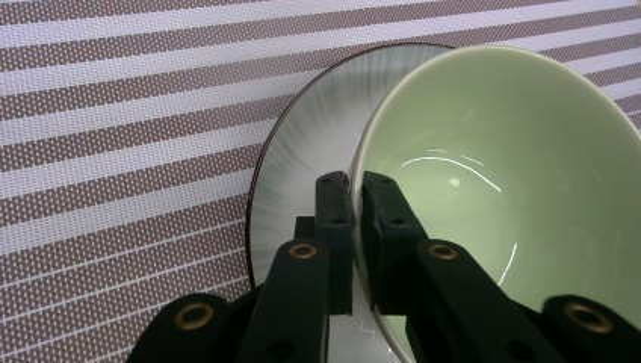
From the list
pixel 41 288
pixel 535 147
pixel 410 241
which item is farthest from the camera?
pixel 535 147

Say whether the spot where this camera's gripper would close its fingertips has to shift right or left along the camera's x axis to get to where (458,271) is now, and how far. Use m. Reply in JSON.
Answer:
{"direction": "right", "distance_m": 0.018}

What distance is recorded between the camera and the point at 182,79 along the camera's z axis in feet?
0.532

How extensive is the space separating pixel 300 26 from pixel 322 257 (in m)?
0.153

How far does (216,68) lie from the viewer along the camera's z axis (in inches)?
6.58

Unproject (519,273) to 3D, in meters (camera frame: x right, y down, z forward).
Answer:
(0.104, 0.048, 0.172)

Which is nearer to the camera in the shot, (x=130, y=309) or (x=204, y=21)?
(x=130, y=309)

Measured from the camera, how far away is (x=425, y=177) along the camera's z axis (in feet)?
0.573

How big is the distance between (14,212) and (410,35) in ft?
0.712

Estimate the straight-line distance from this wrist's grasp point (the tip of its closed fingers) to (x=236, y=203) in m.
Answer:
0.065

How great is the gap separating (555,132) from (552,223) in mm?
47

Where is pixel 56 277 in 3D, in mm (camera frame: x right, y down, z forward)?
(-109, 39, 134)

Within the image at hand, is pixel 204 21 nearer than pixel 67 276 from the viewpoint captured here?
No

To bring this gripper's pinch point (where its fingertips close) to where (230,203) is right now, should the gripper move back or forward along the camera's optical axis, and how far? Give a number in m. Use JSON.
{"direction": "forward", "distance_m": 0.042}

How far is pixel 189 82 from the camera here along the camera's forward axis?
0.163 metres

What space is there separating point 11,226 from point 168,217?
6.0cm

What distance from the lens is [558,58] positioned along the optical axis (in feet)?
0.726

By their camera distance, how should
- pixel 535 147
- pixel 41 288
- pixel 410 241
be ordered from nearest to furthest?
1. pixel 410 241
2. pixel 41 288
3. pixel 535 147

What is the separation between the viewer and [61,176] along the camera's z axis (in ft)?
0.466

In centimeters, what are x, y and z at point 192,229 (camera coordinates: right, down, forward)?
(-5.9, 2.1, 14.9)

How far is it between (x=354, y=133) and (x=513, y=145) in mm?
82

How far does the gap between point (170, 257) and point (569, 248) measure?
190 millimetres

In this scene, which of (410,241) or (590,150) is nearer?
(410,241)

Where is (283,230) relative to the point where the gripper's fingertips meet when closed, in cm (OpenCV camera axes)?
(-2.6, 1.4, 3.0)

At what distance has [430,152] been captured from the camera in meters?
0.173

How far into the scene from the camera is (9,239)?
0.133 m

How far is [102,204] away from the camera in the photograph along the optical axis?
14.3 centimetres
